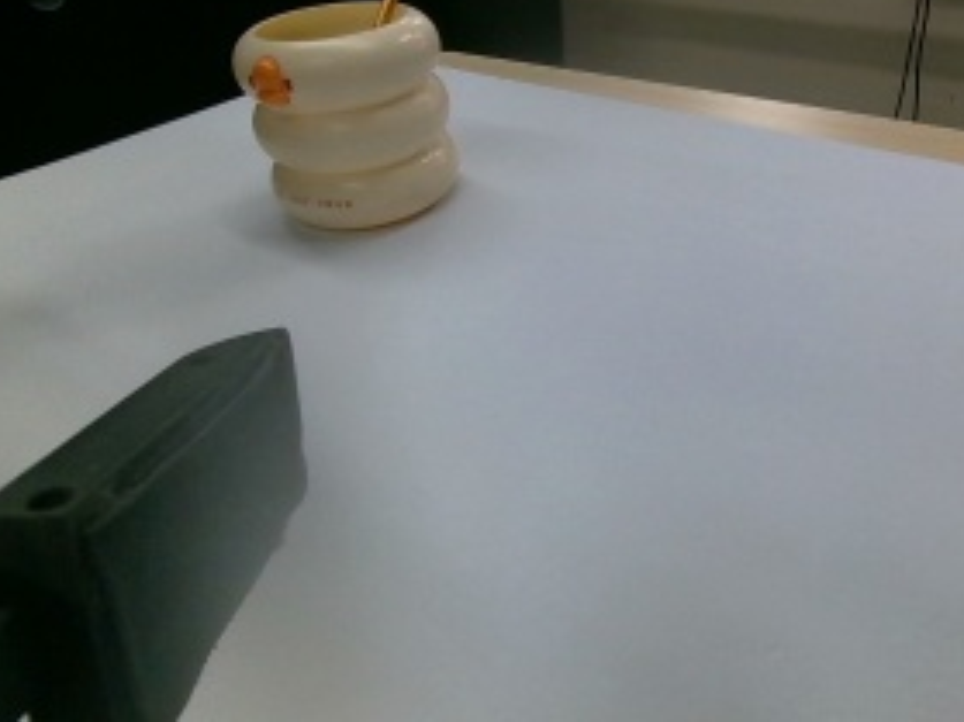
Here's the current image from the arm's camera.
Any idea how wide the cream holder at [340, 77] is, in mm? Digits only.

94

